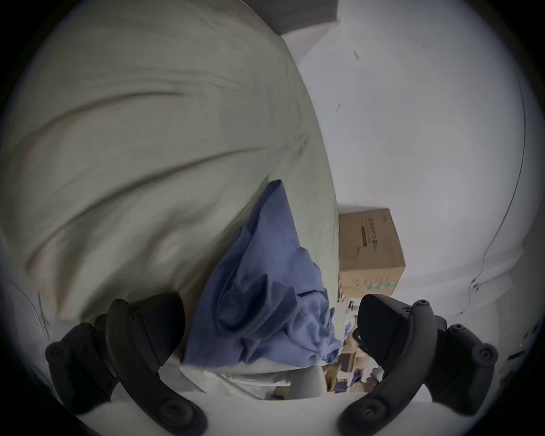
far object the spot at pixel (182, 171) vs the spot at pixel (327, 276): The spot at pixel (327, 276).
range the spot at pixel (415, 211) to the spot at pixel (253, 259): 1.660 meters.
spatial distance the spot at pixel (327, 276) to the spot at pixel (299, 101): 0.634 meters.
